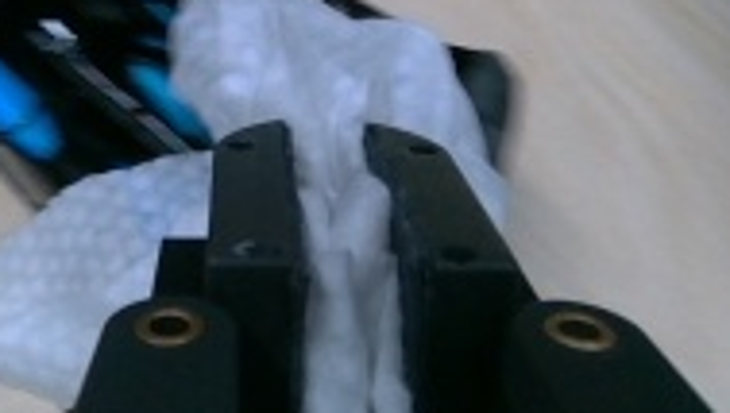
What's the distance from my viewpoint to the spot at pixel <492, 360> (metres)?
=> about 0.078 metres
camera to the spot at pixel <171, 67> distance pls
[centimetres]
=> about 13.0 centimetres
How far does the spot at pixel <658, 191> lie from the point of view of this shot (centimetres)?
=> about 16.8 centimetres
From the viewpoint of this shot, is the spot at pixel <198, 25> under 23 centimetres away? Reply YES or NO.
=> YES
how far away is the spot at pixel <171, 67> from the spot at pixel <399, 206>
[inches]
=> about 2.3 inches
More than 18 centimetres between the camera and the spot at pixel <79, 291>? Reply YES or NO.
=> NO
